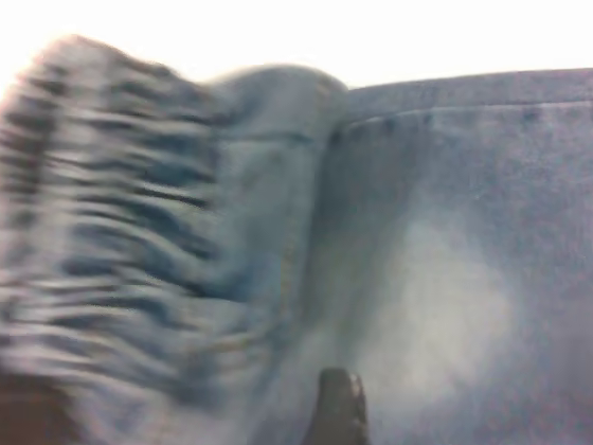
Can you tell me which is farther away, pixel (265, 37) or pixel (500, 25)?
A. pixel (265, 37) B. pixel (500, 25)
A
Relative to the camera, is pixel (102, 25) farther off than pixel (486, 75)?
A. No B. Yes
B
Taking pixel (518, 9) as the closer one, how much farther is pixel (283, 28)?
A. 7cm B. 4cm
A
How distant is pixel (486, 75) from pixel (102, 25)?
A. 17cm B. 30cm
B
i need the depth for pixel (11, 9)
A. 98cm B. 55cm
B
